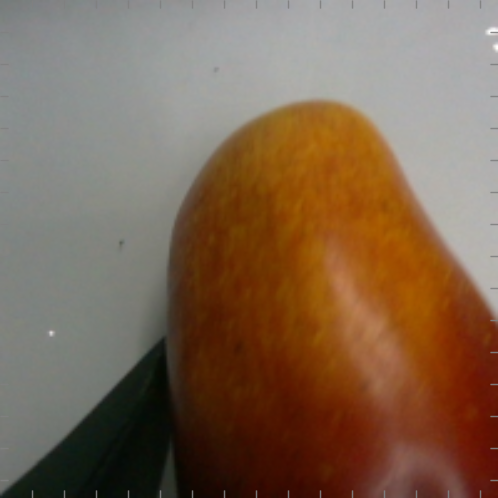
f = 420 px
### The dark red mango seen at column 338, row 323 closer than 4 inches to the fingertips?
yes

